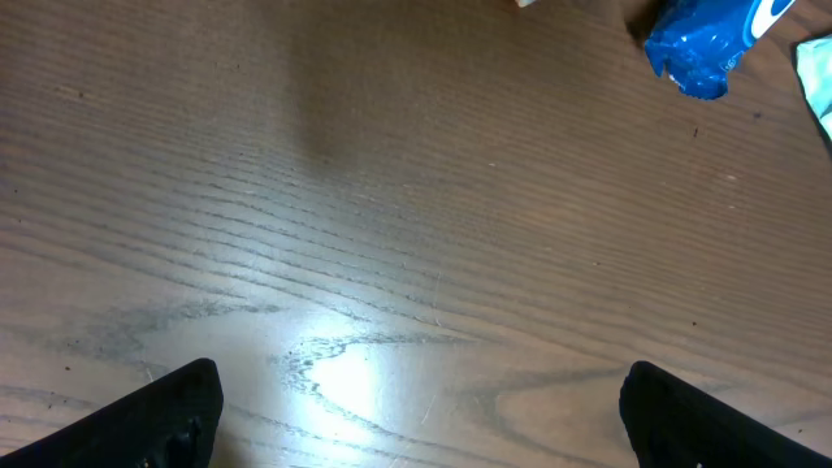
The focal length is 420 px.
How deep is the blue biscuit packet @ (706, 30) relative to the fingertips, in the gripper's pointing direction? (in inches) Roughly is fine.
5 inches
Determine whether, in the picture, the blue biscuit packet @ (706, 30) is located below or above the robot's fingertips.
above
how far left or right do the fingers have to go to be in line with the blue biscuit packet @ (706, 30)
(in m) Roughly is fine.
0.13 metres to the right
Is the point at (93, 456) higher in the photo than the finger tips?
no
